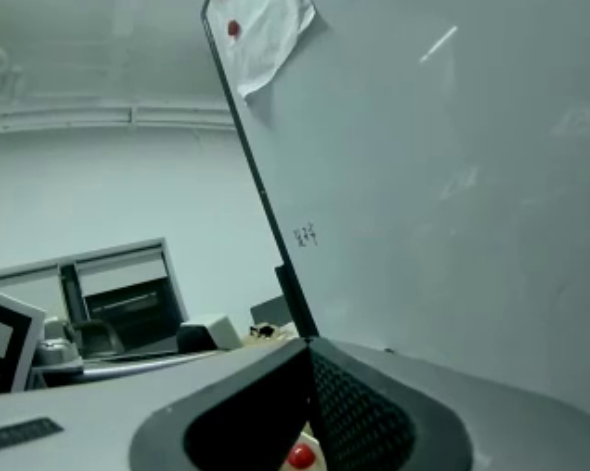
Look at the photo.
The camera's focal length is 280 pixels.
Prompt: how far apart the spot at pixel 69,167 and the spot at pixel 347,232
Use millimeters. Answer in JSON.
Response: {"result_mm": 2625}

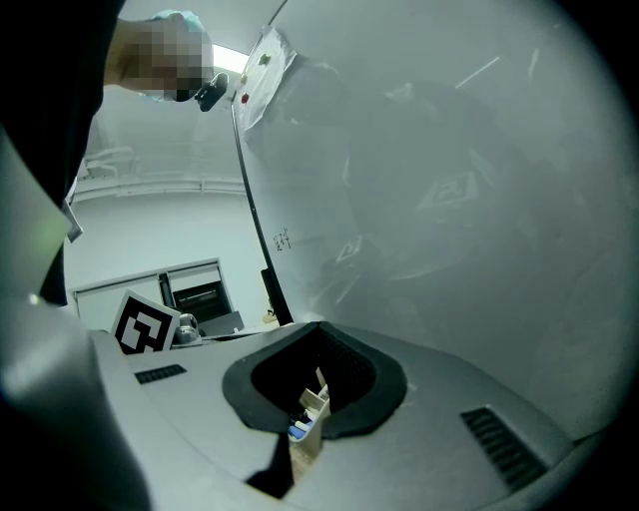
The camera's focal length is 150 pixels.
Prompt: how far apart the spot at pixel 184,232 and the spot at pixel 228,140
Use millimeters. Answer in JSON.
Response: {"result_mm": 1598}

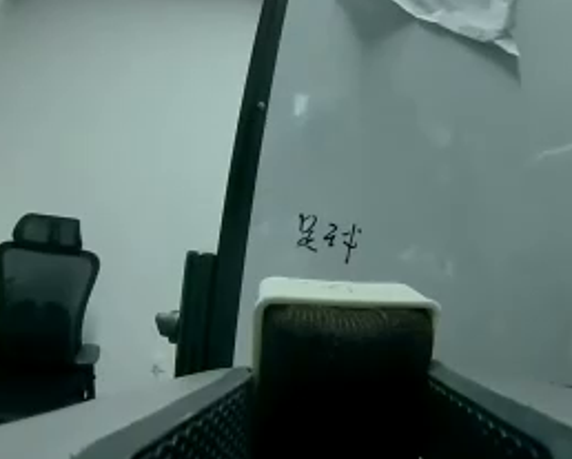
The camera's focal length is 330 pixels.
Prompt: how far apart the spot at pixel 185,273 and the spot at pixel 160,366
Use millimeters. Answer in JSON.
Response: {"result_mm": 1904}

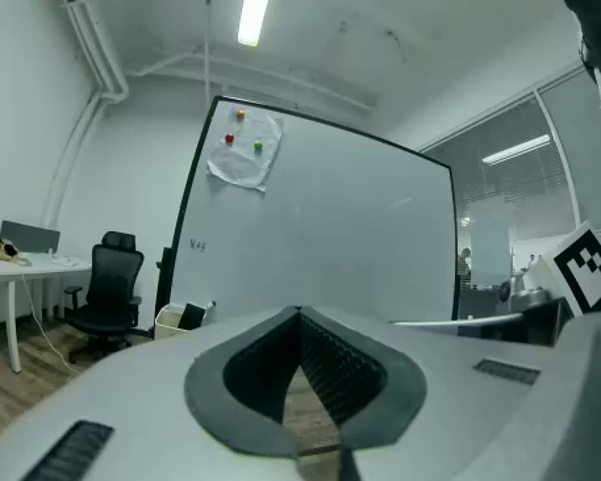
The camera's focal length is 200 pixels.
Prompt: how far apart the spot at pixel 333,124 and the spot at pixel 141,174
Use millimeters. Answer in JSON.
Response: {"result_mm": 2313}

